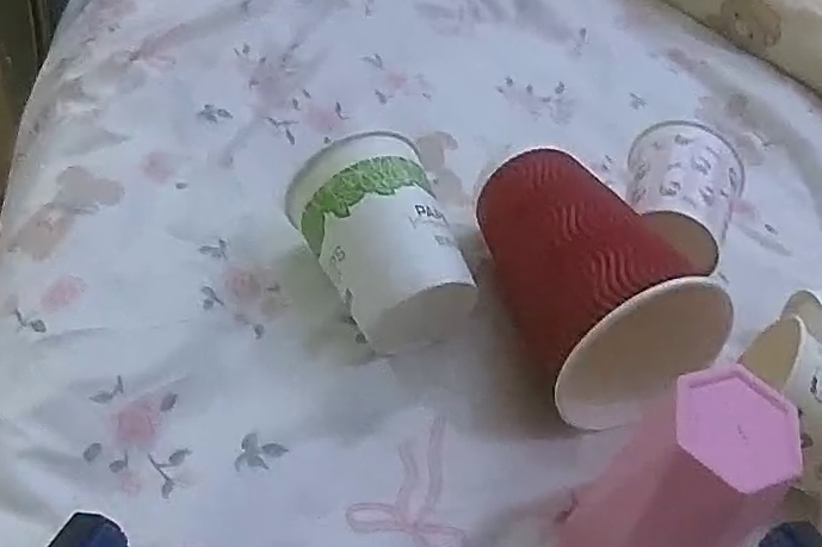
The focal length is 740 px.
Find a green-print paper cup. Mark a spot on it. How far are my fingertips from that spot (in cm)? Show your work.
Where the fingertips would meet: at (438, 506), depth ≈ 13.1 cm
Green-print paper cup: at (382, 234), depth ≈ 30.3 cm
Forward = object depth - fingertip depth = 30.3 - 13.1 = 17.2 cm
Right of the fingertips ≈ -2.4 cm
Down from the fingertips ≈ -6.8 cm
Distance = √(forward² + right² + down²) = √(17.2² + (-2.4)² + (-6.8)²) = 18.7 cm
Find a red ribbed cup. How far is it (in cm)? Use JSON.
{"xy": [585, 277], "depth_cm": 28.9}
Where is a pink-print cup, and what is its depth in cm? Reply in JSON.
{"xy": [679, 179], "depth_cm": 35.4}
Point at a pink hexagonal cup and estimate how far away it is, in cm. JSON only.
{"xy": [675, 502], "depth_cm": 22.5}
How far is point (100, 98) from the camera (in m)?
0.393
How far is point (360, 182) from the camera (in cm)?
31.1
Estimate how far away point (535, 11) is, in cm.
55.7
